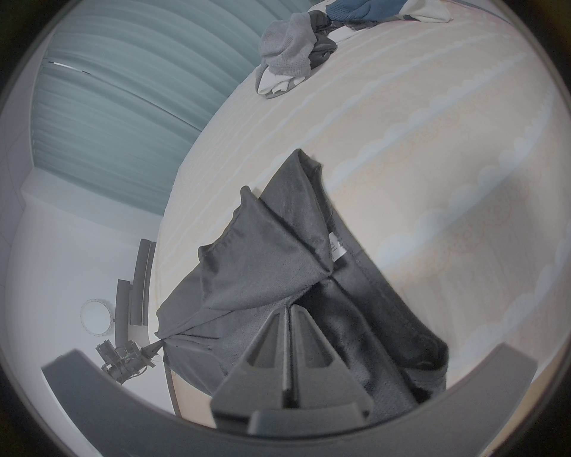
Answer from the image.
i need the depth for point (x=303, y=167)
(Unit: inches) 5.4in.
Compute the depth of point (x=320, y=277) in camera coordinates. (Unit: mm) 89mm.
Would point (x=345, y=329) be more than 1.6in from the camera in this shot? Yes.
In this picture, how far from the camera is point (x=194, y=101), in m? 0.987m.
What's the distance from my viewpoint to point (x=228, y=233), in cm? 19.9cm.
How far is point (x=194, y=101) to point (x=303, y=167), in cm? 159.3cm.
